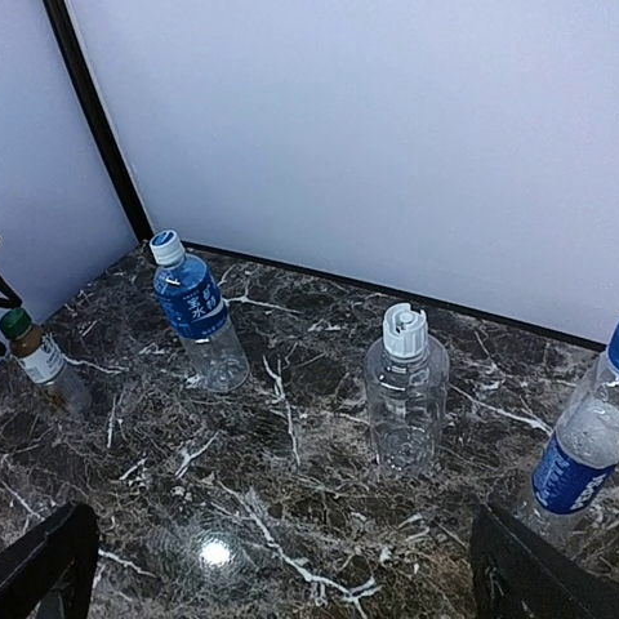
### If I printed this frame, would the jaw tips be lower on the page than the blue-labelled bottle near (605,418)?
yes

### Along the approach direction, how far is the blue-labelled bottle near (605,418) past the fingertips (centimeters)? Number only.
9.4

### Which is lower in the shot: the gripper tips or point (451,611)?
point (451,611)

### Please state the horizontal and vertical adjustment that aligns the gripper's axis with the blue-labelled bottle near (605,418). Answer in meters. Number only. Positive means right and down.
(+0.184, +0.055)

